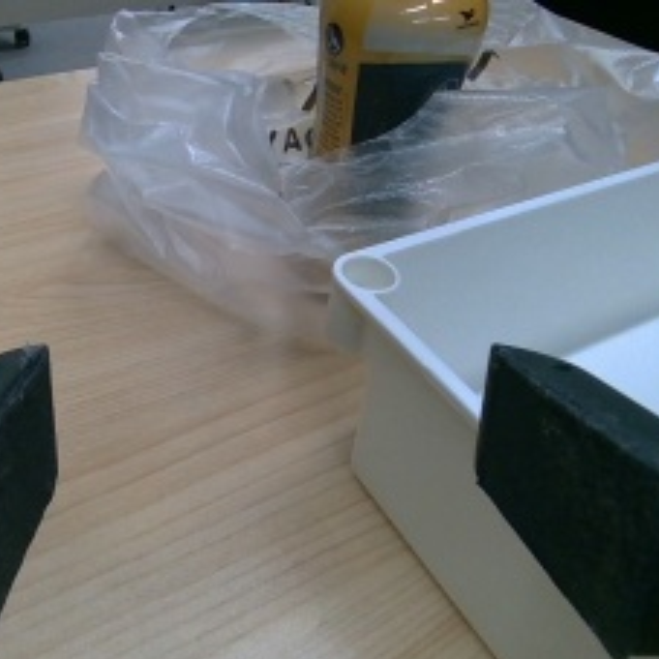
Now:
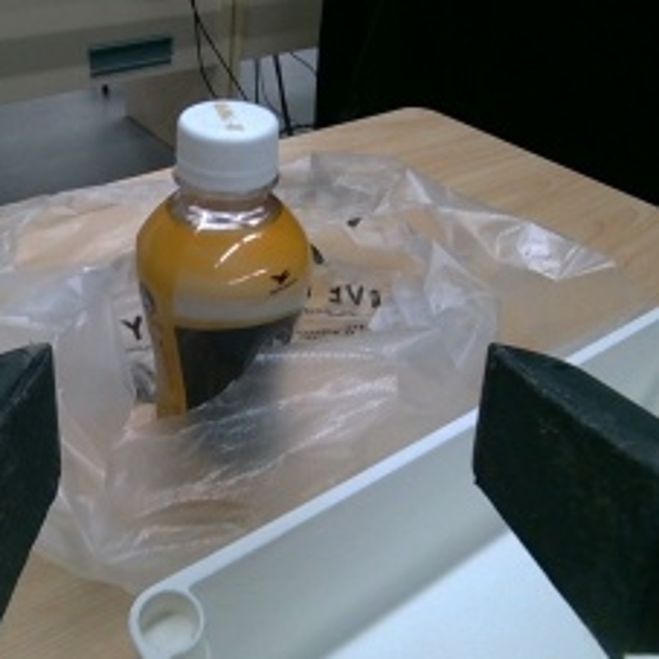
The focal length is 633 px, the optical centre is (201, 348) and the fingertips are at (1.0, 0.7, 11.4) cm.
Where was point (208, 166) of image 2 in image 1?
out of view
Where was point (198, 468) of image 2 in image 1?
[380, 181]
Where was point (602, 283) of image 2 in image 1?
out of view
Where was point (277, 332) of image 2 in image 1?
[449, 80]
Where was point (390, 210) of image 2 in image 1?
[523, 44]
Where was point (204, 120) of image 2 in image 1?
out of view
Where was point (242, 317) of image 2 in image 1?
[429, 51]
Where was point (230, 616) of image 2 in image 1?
[420, 286]
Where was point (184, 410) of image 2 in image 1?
[353, 144]
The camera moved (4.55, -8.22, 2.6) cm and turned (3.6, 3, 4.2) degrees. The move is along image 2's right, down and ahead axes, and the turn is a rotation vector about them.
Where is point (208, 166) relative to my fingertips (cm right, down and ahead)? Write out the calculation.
Same point in image 1: out of view, so can't triangulate
Depth by eye ≈ 17.8 cm
Right of the camera = (x - centre x) * depth / focal length = (208 - 201) * 17.8 / 633 = 0.2 cm
Down from the camera = (y - centre y) * depth / focal length = (166 - 348) * 17.8 / 633 = -5.1 cm
Offset = (right, down, depth) - fingertips = (0.2, -5.1, 17.8) - (1.0, 0.7, 11.4) = (-0.8, -5.8, 6.4) cm
Between the fingers? no
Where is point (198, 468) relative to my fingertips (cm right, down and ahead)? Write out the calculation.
Same point in image 1: (380, 181)
Lens distortion: small
Corrected for the turn = (380, 181) rotated by (-3.6, -3, -4.2) degrees = (331, 214)
Shift in y = 214 - 468 = -254 px
Pixels from centre = 214 - 348 = -134 px
Depth = (focal length * move down - pixels from centre * move ahead) / shift = (633 * (-8.22) - (-134) * 2.6) / (-254) = (-5203.26 - (-348.4)) / (-254) = -4854.86 / (-254) = 19.1 cm
Right of the camera = (x - centre x) * depth / focal length = (198 - 201) * 19.1 / 633 = -0.1 cm
Down from the camera = (y - centre y) * depth / focal length = (468 - 348) * 19.1 / 633 = 3.6 cm
Offset = (right, down, depth) - fingertips = (-0.1, 3.6, 19.1) - (1.0, 0.7, 11.4) = (-1.1, 2.9, 7.7) cm
Between the fingers? no
